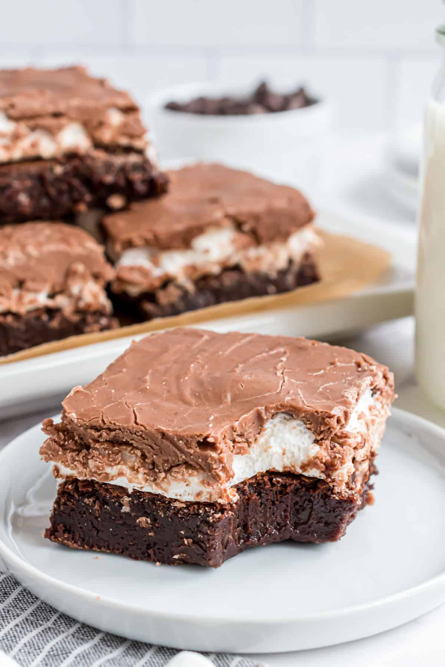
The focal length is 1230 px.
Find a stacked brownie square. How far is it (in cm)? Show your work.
Pixel: (217, 446)
Edge pixels: (56, 478), (388, 411)
Span in pixels = √((388 − 56)² + (478 − 411)²) = 339 px
Physical span ≈ 8.6 cm
Depth = focal length × physical span ÷ span in pixels = 1230 × 8.6 ÷ 339 = 31.2 cm
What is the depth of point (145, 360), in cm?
33.2
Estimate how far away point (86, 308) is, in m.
0.401
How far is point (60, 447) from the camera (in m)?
0.314
